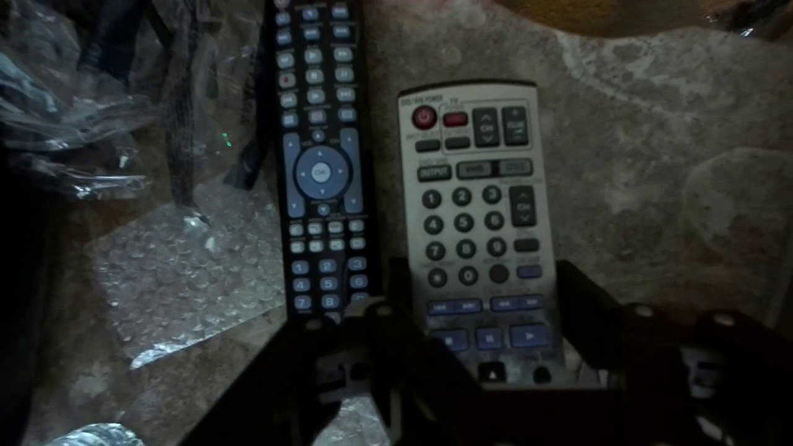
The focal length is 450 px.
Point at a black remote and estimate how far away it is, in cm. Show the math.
Pixel: (315, 34)
Endpoints: (277, 162), (371, 156)
Apparent size = sqrt((371 - 277)^2 + (162 - 156)^2) = 94 px
Real size: about 4.4 cm
Depth = focal length * real size / apparent size = 450 * 4.4 / 94 = 21.1 cm
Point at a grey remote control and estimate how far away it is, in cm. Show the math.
Pixel: (480, 246)
Endpoints: (462, 83), (494, 382)
Apparent size = sqrt((494 - 462)^2 + (382 - 83)^2) = 301 px
Real size: about 10.1 cm
Depth = focal length * real size / apparent size = 450 * 10.1 / 301 = 15.1 cm
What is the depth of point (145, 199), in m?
0.262
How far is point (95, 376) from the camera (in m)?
0.296
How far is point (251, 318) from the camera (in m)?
0.253
